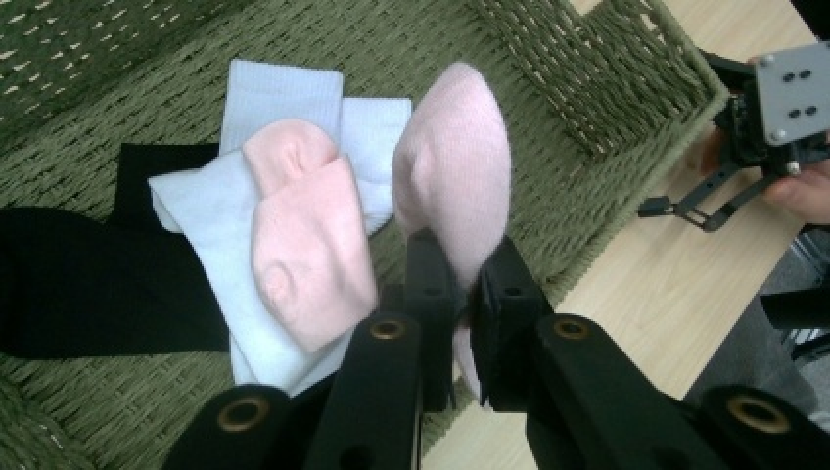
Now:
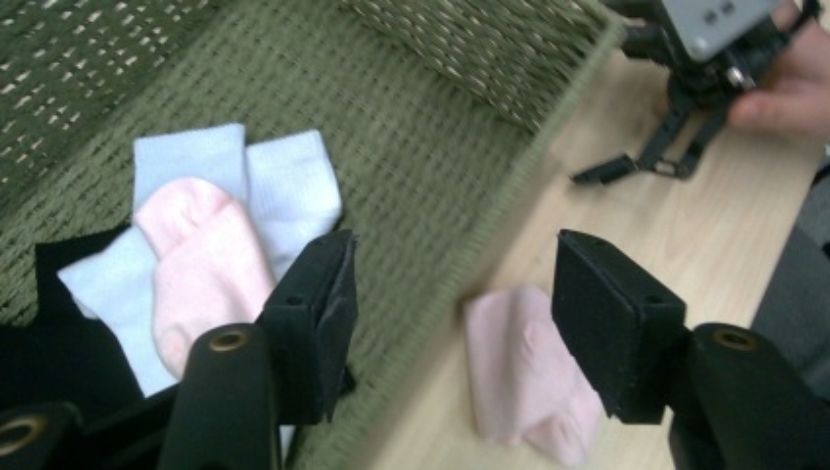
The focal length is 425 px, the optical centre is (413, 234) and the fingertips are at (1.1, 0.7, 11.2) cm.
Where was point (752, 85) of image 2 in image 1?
[797, 173]
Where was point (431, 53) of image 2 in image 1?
[525, 55]
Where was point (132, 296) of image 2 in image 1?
[219, 221]
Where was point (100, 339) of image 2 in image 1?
[182, 255]
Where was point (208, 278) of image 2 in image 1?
[311, 224]
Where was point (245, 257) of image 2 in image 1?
[347, 212]
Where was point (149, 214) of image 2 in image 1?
[258, 147]
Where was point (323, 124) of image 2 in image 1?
[412, 93]
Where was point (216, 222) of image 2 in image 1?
[323, 171]
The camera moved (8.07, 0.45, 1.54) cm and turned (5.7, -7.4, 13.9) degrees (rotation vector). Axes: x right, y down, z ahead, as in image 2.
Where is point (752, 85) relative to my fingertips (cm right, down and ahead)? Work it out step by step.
Match in image 1: (797, 173)
Lens distortion: small
Corrected for the turn = (797, 173) rotated by (-5.7, 7.4, -13.9) degrees = (874, 103)
Shift in x = 874 - 752 = 122 px
Pixels from centre = 874 - 413 = 461 px
Depth = (focal length * move right - pixels from centre * move ahead) / shift = (425 * 8.07 - 461 * 1.54) / 122 = (3429.75 - 709.94) / 122 = 2719.81 / 122 = 22.3 cm
Right of the camera ~ 18.0 cm
Down from the camera ~ -7.9 cm
From the fingertips = (right, down, depth) - fingertips = (18.0, -7.9, 22.3) - (1.1, 0.7, 11.2) = (16.9, -8.6, 11.1) cm
Would the fingertips close on that exact spot? no
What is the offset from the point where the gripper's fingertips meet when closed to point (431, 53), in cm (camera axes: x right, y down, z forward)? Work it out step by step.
Match in image 1: (525, 55)
Lens distortion: small
Corrected for the turn = (525, 55) rotated by (-5.7, 7.4, -13.9) degrees = (538, 69)
Shift in x = 538 - 431 = 107 px
Pixels from centre = 538 - 413 = 125 px
Depth = (focal length * move right - pixels from centre * move ahead) / shift = (425 * 8.07 - 125 * 1.54) / 107 = (3429.75 - 192.5) / 107 = 3237.25 / 107 = 30.3 cm
Right of the camera = (x - centre x) * depth / focal length = (431 - 413) * 30.3 / 425 = 1.3 cm
Down from the camera = (y - centre y) * depth / focal length = (53 - 234) * 30.3 / 425 = -12.9 cm
From the fingertips = (right, down, depth) - fingertips = (1.3, -12.9, 30.3) - (1.1, 0.7, 11.2) = (0.2, -13.6, 19.1) cm
Would the fingertips close on that exact spot? no
